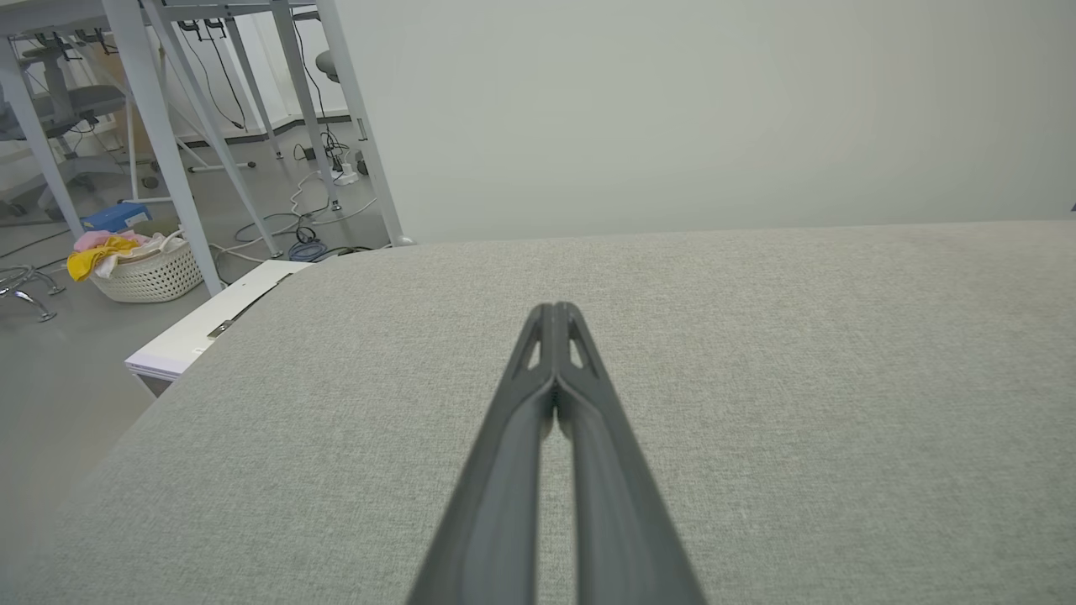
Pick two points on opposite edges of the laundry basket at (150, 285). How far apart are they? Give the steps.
Physical size ≈ 13.3 cm
Edge pixels: (138, 259), (158, 302)
Size in the image = √((158 − 138)² + (302 − 259)²) = 47 px
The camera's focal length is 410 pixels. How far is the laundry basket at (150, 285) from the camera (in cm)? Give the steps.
Depth = focal length × physical size ÷ size in the image = 410 × 13.3 ÷ 47 = 116.0 cm
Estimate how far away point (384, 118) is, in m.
0.643
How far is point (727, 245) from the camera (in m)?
0.421
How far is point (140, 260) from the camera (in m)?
1.056
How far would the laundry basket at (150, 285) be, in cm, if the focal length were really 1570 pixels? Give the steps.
Depth = focal length × physical size ÷ size in the image = 1570 × 13.3 ÷ 47 = 444.3 cm
